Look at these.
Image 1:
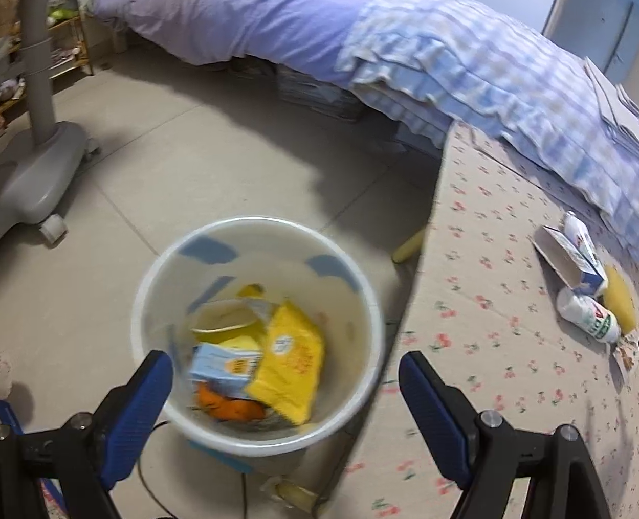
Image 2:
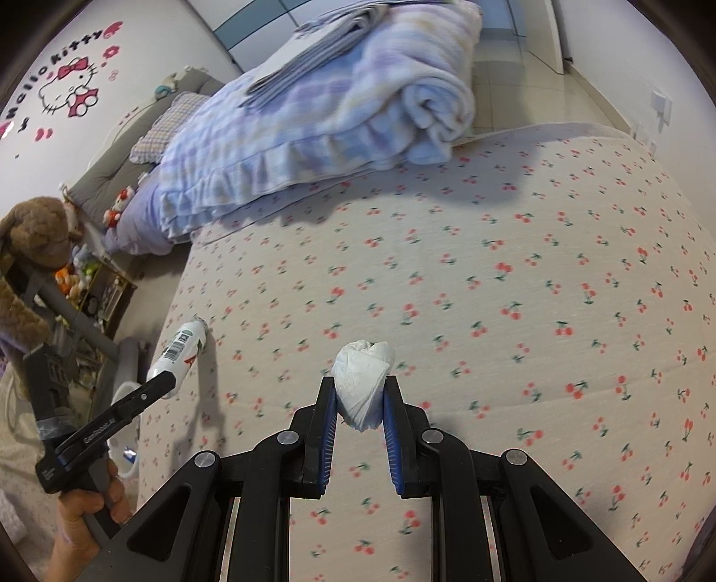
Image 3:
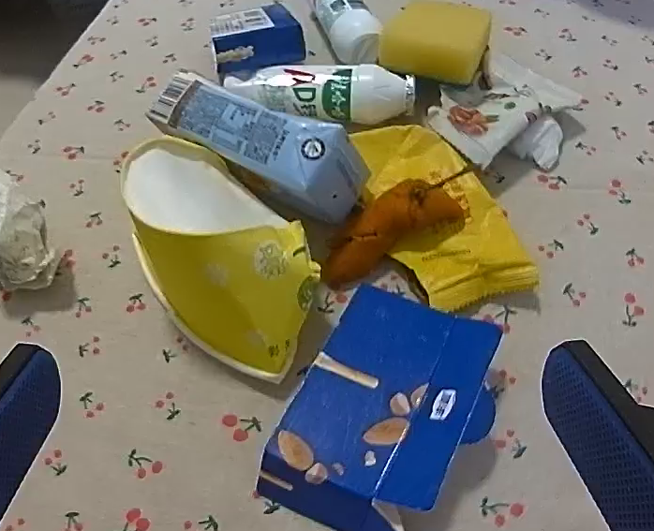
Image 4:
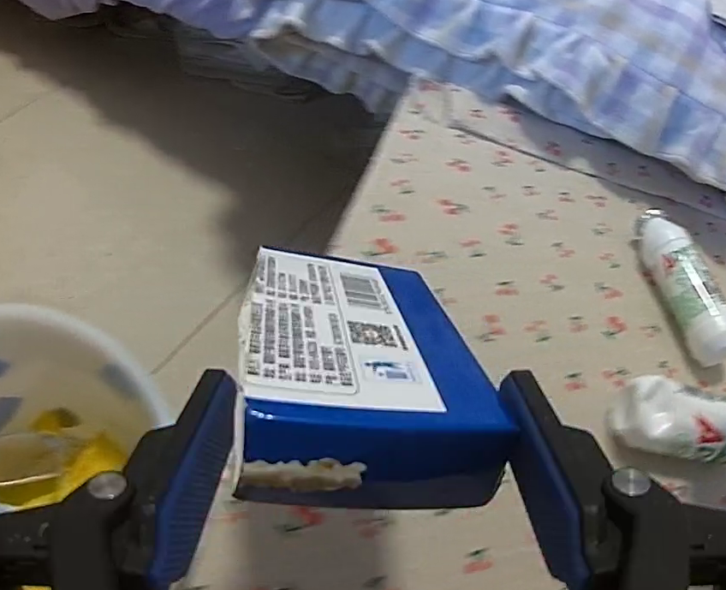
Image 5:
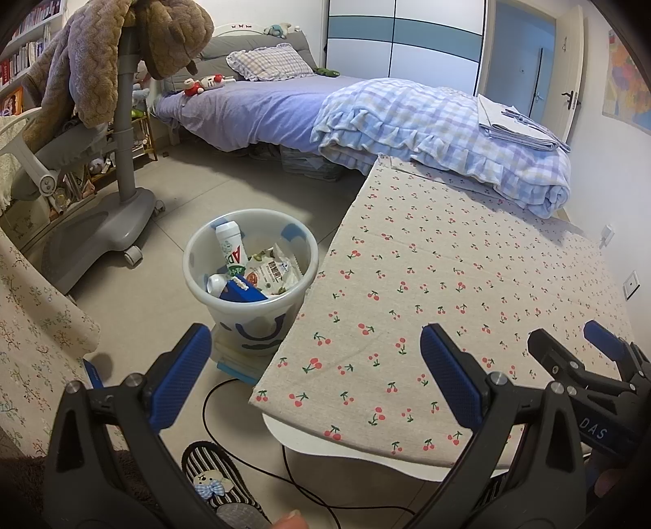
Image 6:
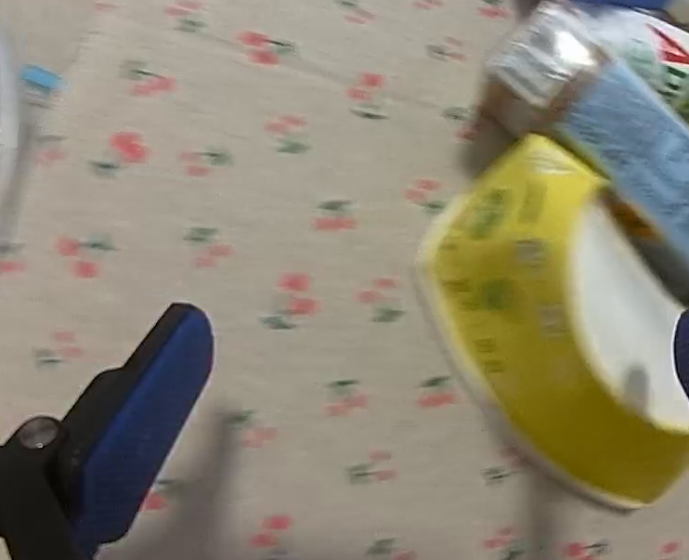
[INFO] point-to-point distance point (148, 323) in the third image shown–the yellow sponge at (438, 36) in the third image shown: 23.8cm
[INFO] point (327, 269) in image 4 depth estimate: 15.1cm
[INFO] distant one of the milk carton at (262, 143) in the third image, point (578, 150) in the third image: Point (578, 150) in the third image
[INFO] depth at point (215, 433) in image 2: 24.0cm
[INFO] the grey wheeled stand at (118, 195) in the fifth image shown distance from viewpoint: 78.5cm
